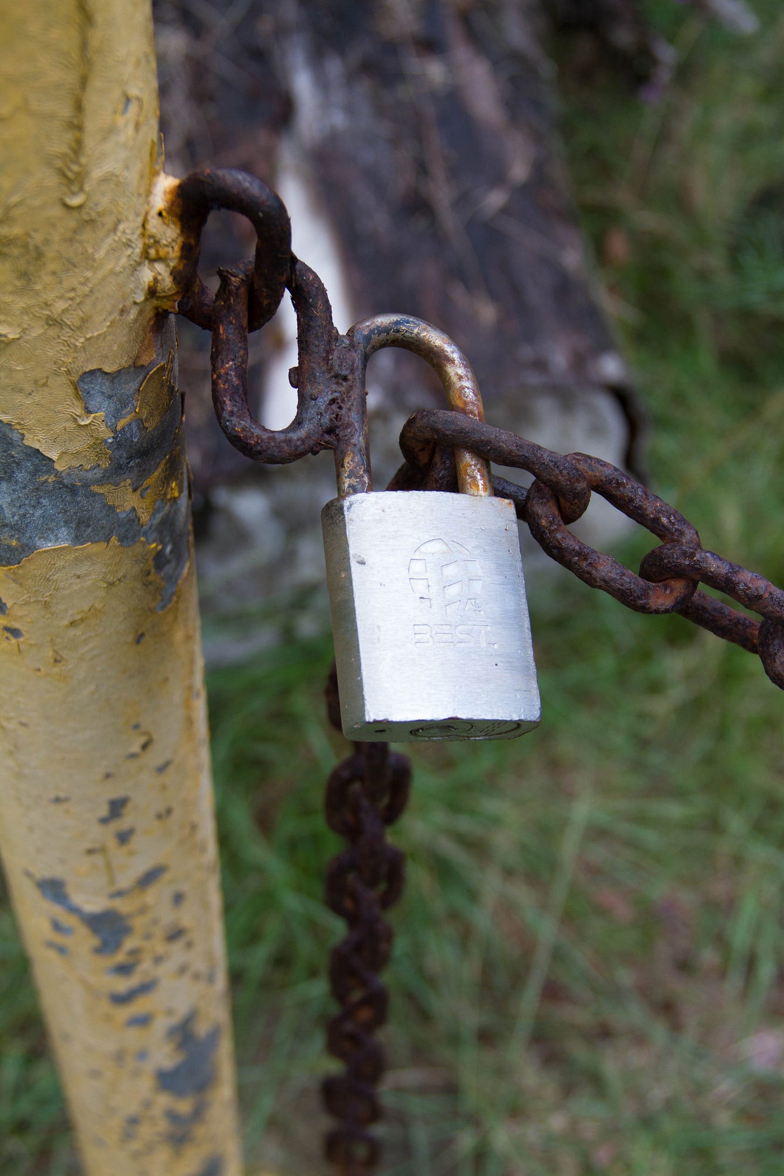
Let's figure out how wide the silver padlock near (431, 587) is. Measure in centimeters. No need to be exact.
About 4 cm.

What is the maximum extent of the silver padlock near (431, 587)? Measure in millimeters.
About 80 mm, I think.

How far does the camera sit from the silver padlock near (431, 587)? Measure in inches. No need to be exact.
Depth: 10 in.

